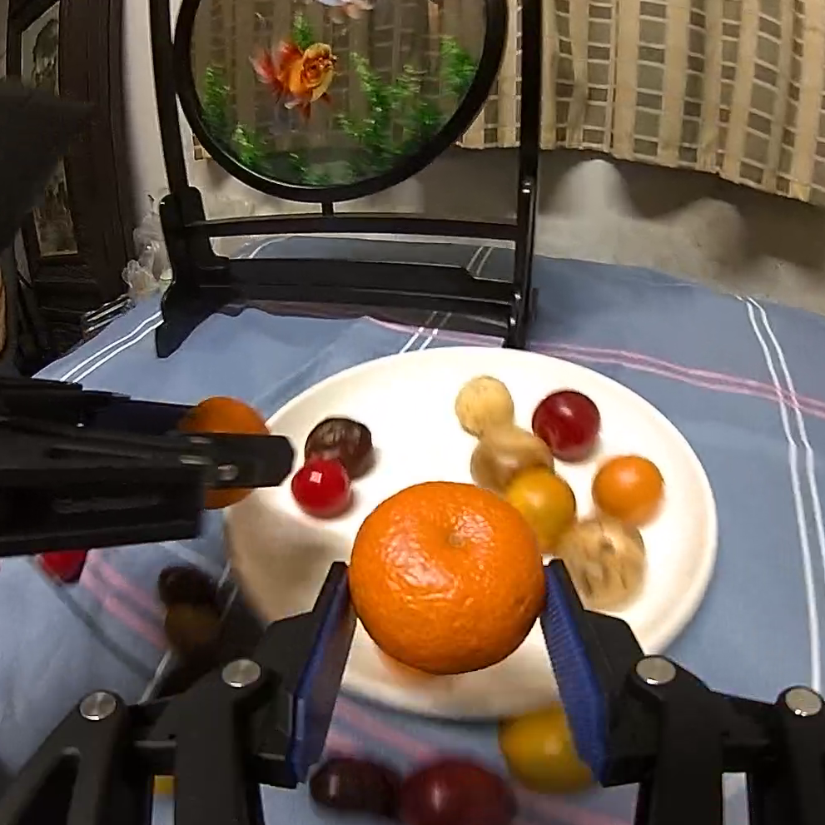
I'm trying to figure out the layout here. Is the orange at pixel (446,579) on the left or the right of the plate at pixel (284,549) in the photo?
Options: right | left
right
Quick one: is the dark purple fruit at pixel (344,440) closer to the lens than the dark cherry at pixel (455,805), or farther?
Options: closer | farther
farther
Given that the plate at pixel (284,549) won't move, must the dark cherry go left or right to reach it?
Options: left | right
left
In terms of distance from the camera, is the plate at pixel (284,549) closer or farther than the orange at pixel (446,579)?
Options: closer | farther
farther
Looking at the gripper camera image, is the orange at pixel (446,579) narrower than 2.3 cm?
Options: Yes | No
No
